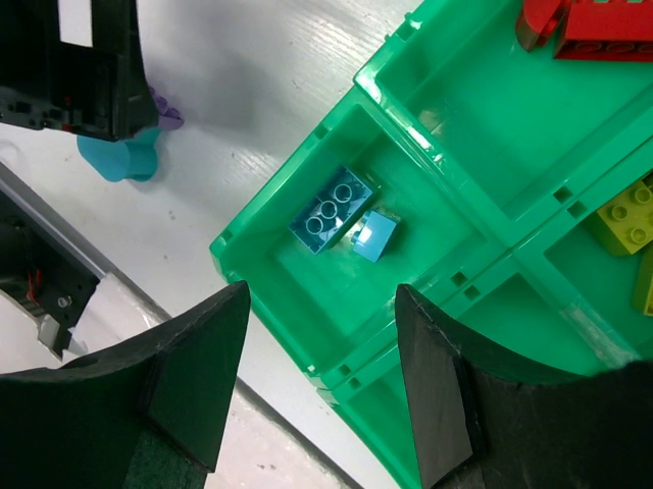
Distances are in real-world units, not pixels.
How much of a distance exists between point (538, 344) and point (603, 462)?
0.27m

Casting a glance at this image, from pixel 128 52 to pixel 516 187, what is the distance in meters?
0.25

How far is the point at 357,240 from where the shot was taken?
0.28m

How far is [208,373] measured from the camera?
0.10 m

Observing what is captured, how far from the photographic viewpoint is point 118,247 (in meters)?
0.39

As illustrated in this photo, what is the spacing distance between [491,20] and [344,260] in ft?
0.63

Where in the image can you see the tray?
(430, 124)

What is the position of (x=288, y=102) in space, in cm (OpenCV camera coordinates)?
(-3.6, -11.0, 31.2)

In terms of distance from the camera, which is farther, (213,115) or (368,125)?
(213,115)

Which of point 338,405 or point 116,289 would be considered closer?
point 338,405

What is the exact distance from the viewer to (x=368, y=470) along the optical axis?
0.34 meters

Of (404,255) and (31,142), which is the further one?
(31,142)

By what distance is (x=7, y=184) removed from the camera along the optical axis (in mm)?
423

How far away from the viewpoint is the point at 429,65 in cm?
25.1

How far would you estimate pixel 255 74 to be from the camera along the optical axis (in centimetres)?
31.7

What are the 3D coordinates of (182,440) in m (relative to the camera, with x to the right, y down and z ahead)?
(-0.034, 0.044, 0.087)

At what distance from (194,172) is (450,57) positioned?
22.5 centimetres

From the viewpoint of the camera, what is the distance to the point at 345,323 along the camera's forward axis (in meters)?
0.32
